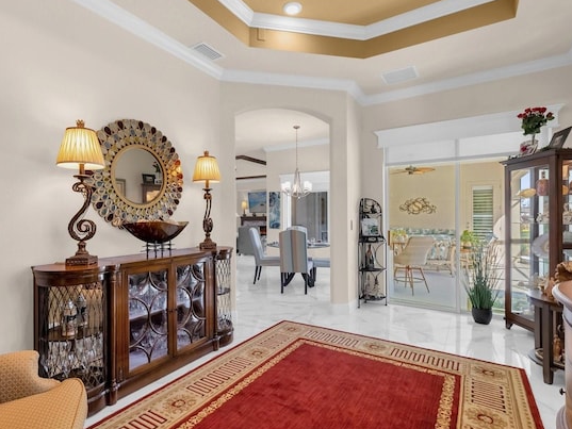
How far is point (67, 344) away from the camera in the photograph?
211 cm

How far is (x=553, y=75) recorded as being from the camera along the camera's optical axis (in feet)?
12.4

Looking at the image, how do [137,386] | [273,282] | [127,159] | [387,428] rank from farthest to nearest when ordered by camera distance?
[273,282] > [127,159] > [137,386] > [387,428]

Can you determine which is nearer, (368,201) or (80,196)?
(80,196)

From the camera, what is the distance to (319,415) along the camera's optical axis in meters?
2.08

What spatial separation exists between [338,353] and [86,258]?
7.27 feet

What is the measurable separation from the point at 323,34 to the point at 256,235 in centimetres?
365

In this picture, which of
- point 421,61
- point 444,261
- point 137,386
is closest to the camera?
point 137,386

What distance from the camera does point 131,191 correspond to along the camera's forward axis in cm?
283

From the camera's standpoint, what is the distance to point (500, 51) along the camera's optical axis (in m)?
3.58

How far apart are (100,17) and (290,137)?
17.2 ft

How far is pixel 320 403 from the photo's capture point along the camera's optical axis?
2212 millimetres

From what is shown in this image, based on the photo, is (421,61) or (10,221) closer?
(10,221)

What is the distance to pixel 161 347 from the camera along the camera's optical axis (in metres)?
2.58

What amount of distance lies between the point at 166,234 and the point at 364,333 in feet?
7.59

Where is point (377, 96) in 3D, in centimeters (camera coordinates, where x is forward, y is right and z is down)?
(474, 126, -164)

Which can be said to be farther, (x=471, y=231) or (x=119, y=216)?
(x=471, y=231)

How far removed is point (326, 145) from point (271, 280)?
3441 mm

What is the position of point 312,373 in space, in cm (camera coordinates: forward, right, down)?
(265, 21, 125)

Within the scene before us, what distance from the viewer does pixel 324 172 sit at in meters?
8.13

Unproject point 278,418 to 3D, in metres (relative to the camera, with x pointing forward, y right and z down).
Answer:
(2.03, -0.05, 1.25)

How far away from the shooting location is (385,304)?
4.79 m

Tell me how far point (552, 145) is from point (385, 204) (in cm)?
199
